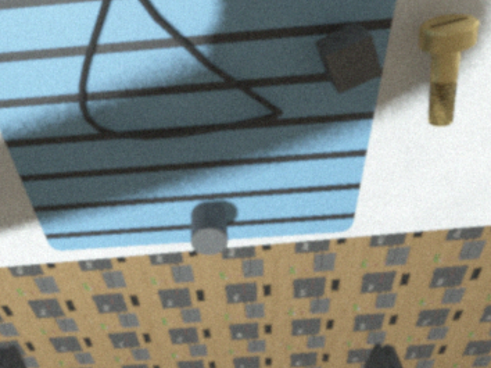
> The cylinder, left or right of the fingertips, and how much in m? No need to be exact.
right by 0.01 m
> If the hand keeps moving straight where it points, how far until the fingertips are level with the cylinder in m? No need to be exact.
0.16 m
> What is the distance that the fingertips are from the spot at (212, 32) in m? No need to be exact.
0.20 m
